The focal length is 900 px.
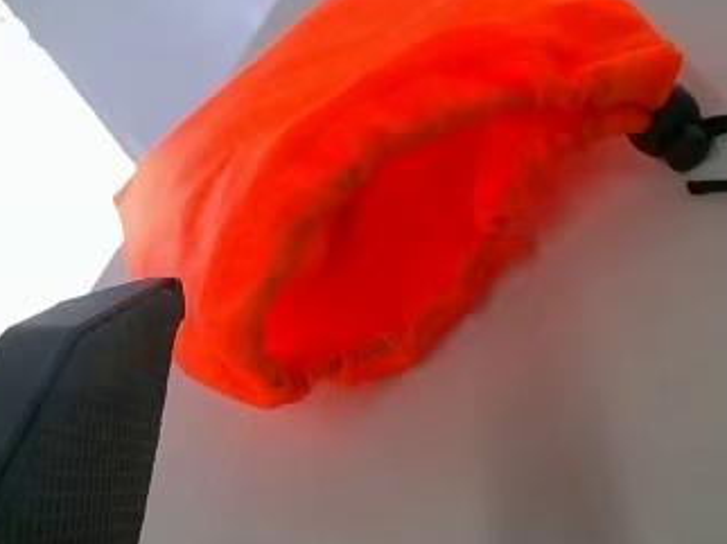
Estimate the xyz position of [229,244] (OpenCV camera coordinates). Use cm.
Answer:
(-2.8, -0.6, 19.2)

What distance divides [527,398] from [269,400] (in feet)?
0.198

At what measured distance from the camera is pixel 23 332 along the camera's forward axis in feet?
0.256

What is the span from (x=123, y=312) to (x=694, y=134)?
154 millimetres

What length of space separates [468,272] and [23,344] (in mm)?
144

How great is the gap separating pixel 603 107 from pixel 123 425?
146mm

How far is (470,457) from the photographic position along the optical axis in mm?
177

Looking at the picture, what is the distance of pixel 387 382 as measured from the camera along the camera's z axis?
20.7 cm

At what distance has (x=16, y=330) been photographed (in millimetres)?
79

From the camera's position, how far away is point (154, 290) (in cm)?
9.9

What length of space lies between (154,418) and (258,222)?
0.317ft

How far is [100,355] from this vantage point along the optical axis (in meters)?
0.080

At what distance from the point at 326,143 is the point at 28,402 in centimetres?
12.5

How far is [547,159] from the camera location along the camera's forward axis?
20.5 centimetres

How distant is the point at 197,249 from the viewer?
20.6cm

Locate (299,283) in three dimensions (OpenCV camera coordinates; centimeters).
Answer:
(-1.5, 0.2, 20.8)

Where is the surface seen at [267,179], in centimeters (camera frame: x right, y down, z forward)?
(-2.0, -2.0, 18.9)

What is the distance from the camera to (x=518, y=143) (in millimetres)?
203
